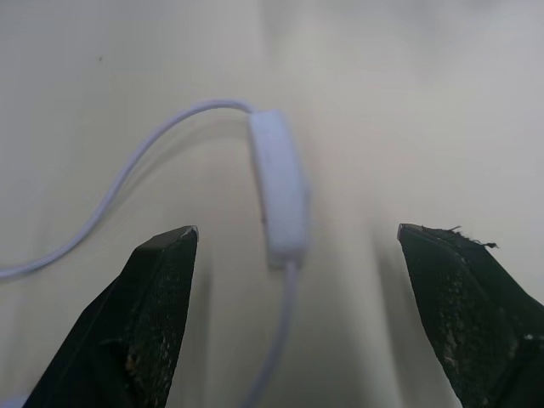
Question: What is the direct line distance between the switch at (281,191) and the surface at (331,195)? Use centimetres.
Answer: ~2.0 centimeters.

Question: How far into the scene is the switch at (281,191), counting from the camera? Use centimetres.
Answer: ~13.7 centimeters.

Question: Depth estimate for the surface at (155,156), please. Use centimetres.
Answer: ~15.8 centimeters.

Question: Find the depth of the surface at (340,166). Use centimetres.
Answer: ~14.0 centimeters.

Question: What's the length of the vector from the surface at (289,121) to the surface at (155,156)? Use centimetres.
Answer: ~6.5 centimeters.

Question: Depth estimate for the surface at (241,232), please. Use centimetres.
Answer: ~13.3 centimeters.

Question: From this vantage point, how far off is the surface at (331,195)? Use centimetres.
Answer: ~13.5 centimeters.

